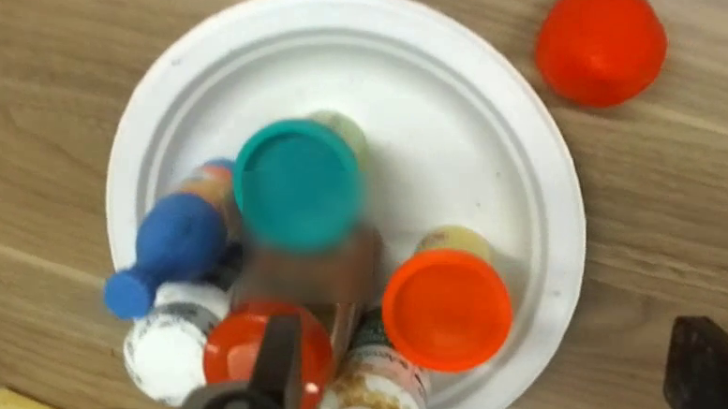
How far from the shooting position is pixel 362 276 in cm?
28.8

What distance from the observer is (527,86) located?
0.27 metres

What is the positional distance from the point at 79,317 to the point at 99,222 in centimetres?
6.1

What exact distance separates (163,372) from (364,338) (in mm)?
82

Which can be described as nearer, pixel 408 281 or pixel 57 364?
pixel 408 281

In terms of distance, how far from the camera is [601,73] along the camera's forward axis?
0.24 metres

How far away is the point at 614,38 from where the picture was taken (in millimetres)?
237

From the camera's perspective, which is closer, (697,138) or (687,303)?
(697,138)

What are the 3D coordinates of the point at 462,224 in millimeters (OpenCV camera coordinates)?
(45, 9, 314)

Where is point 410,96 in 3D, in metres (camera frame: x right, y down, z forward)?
(0.020, -0.046, 0.300)

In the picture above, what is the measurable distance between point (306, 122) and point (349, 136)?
0.03m

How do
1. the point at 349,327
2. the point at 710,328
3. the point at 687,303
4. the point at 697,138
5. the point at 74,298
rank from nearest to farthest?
the point at 710,328
the point at 349,327
the point at 697,138
the point at 687,303
the point at 74,298

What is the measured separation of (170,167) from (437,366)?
0.16 m

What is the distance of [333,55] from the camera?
0.30 m

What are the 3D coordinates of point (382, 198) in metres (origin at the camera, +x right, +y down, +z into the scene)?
(0.008, -0.002, 0.318)

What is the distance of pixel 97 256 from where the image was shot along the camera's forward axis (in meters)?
0.36

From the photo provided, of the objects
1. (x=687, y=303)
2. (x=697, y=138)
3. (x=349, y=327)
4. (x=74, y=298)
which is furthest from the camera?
(x=74, y=298)

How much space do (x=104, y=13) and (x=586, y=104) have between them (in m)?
0.21

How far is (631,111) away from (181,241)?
0.19 metres

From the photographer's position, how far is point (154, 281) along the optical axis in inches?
9.28

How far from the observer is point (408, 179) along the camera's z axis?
1.024ft

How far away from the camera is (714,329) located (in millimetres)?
146

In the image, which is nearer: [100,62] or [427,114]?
[427,114]
